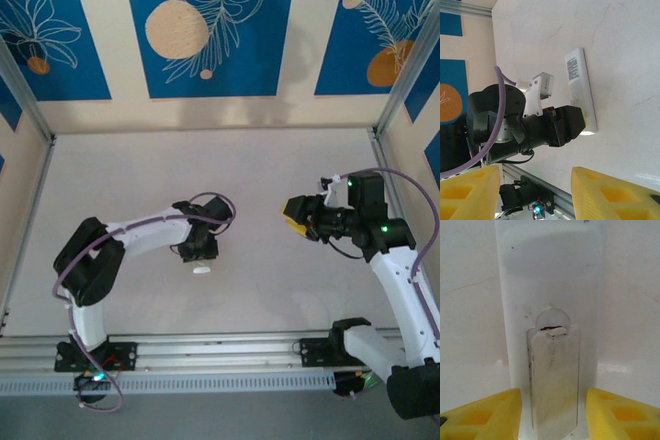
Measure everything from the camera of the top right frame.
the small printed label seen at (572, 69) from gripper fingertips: 32.7 cm
